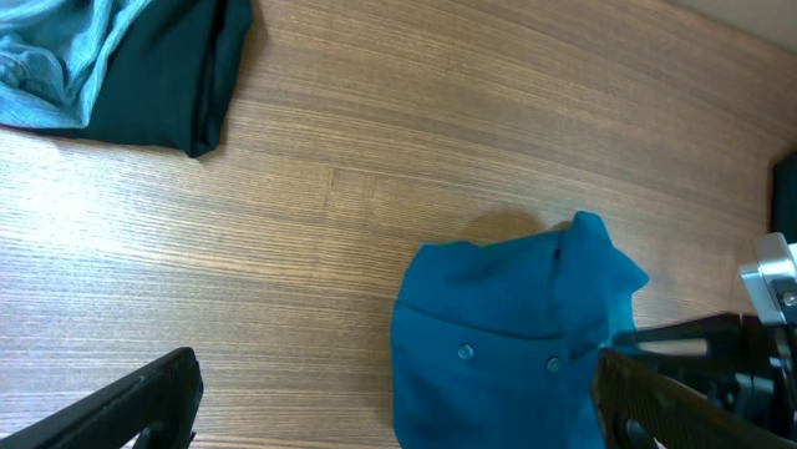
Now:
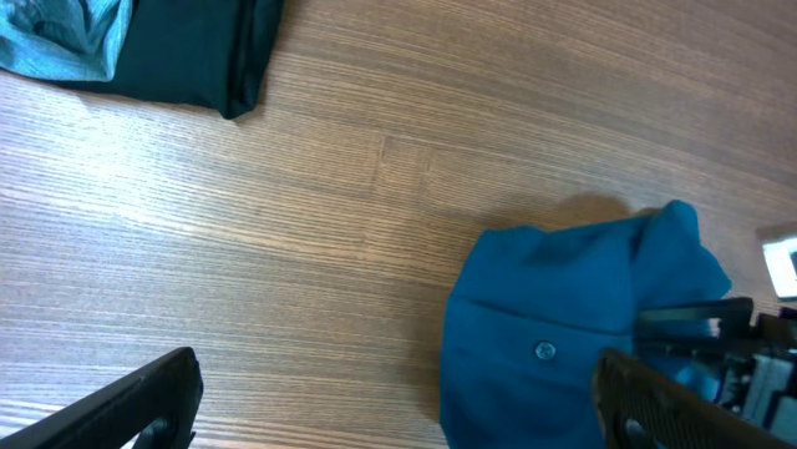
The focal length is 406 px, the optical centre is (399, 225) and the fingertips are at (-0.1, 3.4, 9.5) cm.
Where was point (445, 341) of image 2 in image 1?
[393, 347]
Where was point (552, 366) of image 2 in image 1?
[483, 368]
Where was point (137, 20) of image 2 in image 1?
[111, 76]
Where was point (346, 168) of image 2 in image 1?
[300, 197]
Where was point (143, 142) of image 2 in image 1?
[114, 181]
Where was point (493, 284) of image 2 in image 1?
[434, 292]
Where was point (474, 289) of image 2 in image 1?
[413, 299]
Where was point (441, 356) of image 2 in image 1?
[392, 362]
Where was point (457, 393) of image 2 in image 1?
[407, 396]
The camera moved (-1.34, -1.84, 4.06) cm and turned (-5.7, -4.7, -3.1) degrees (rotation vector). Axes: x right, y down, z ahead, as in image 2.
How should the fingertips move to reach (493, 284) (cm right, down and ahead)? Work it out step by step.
Same point in image 1: (434, 292)
Lens distortion: small
Without the rotation = (434, 292) rotated by (5.7, 4.7, 3.1) degrees = (465, 254)
Shift in y = 254 - 284 = -30 px
Pixels from centre = 254 - 225 = 29 px
Depth = (focal length * move down - pixels from centre * move ahead) / shift = (406 * (-1.84) - 29 * 4.06) / (-30) = (-747.04 - 117.74) / (-30) = -864.78 / (-30) = 28.8 cm
Right of the camera = (x - centre x) * depth / focal length = (493 - 399) * 28.8 / 406 = 6.7 cm
Down from the camera = (y - centre y) * depth / focal length = (284 - 225) * 28.8 / 406 = 4.2 cm
Offset = (right, down, depth) - fingertips = (6.7, 4.2, 28.8) - (-0.1, 3.4, 9.5) = (6.8, 0.8, 19.3) cm
Between the fingers? no
